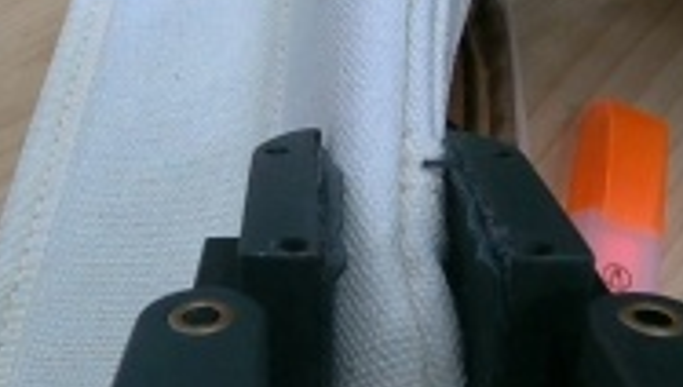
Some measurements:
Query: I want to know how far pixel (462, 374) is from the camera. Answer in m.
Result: 0.094 meters
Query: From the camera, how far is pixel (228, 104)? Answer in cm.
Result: 19.1 centimeters
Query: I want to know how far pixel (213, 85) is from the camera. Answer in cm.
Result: 19.4 centimeters
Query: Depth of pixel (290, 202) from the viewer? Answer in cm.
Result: 9.2 centimeters
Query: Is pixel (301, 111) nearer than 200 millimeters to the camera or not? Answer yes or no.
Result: yes
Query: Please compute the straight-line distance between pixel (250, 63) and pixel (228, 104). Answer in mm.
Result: 13 millimeters
